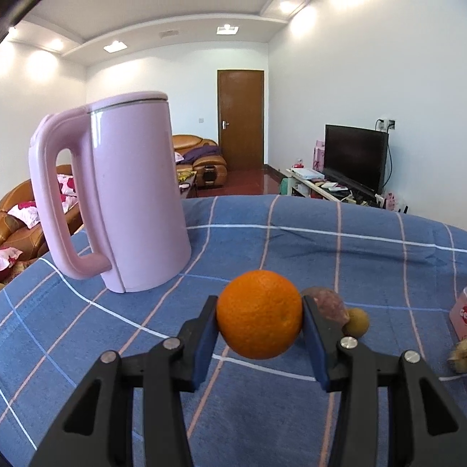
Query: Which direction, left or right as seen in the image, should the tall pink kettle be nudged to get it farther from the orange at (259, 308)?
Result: Left.
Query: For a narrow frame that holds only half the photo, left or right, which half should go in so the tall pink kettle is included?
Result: Left.
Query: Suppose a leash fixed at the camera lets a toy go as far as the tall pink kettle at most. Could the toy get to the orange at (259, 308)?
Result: Yes.
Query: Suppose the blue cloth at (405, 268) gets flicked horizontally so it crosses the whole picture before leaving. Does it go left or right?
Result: Left.
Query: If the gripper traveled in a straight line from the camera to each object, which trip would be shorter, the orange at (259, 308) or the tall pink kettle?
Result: The orange.
